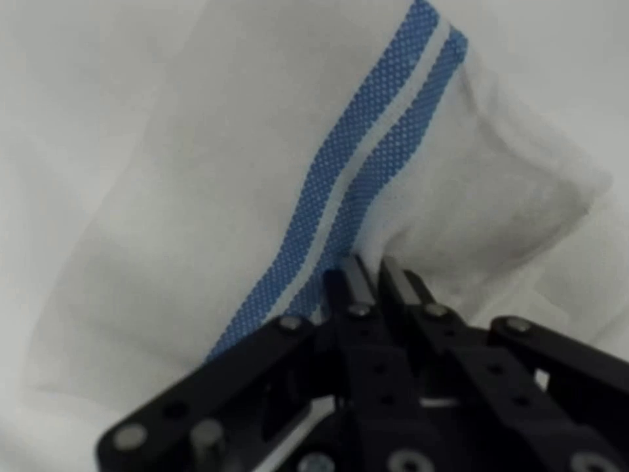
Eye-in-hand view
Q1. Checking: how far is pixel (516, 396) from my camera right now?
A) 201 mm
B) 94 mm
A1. B) 94 mm

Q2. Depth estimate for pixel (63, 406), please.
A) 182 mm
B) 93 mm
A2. A) 182 mm

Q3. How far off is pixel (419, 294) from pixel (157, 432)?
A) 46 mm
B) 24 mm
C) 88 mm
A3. C) 88 mm

